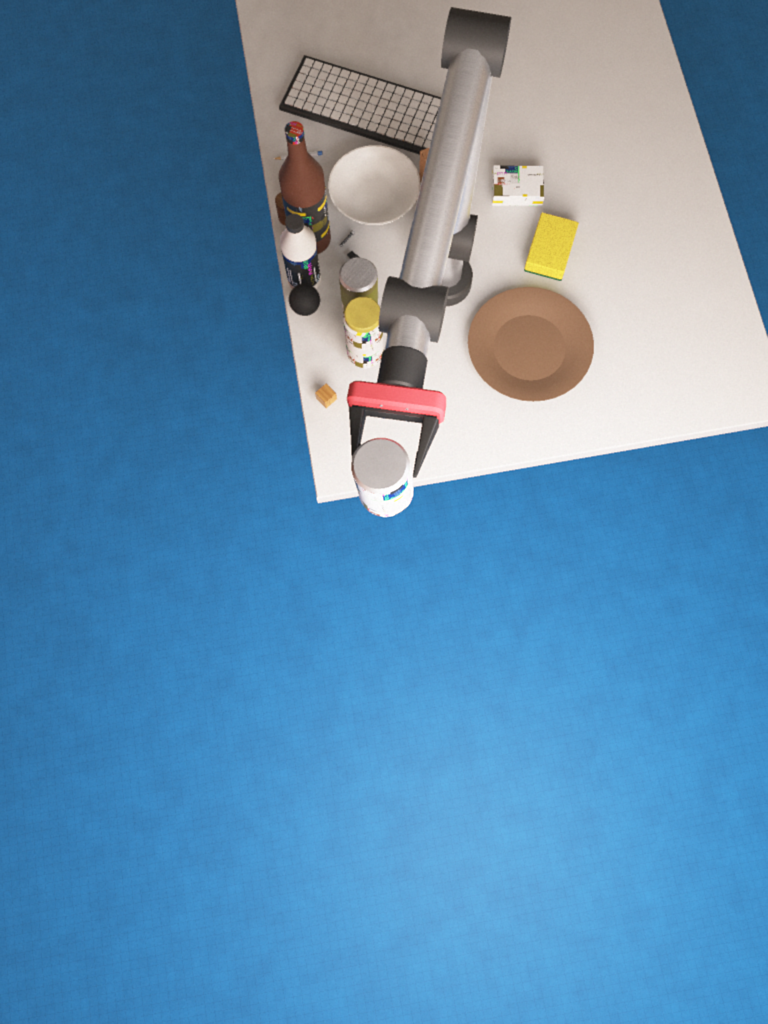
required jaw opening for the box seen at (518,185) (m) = 0.09
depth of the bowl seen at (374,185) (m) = 1.77
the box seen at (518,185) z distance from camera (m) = 1.74
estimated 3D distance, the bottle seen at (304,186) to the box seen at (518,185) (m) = 0.43
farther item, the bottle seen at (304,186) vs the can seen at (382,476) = bottle
